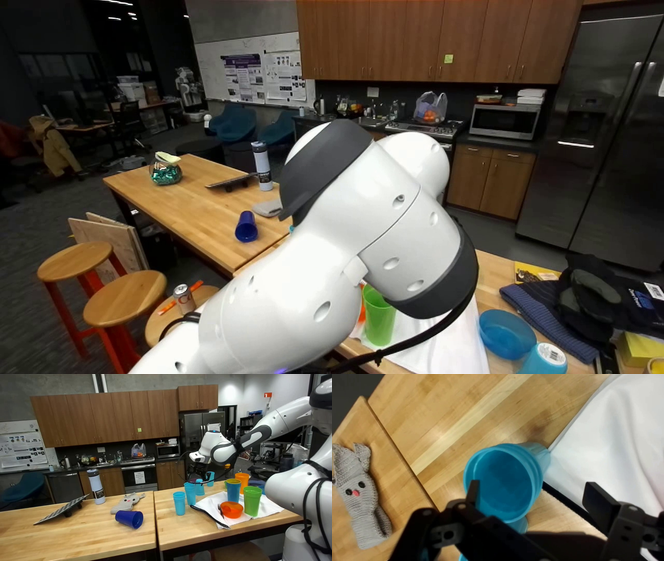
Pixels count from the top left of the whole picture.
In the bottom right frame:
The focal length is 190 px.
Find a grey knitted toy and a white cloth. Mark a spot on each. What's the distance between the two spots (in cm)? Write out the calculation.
Grey knitted toy: at (358, 504), depth ≈ 48.1 cm
White cloth: at (622, 439), depth ≈ 25.6 cm
Gap across the image ≈ 53.8 cm
Depth gap = 48.1 - 25.6 = 22.5 cm
Total distance = sqrt(gap across the image^2 + depth gap^2) = sqrt(53.8^2 + 22.5^2) = 58.3 cm
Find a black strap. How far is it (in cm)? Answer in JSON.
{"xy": [565, 500], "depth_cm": 29.8}
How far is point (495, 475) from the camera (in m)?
0.220
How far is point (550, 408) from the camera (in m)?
0.283
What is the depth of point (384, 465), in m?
0.445
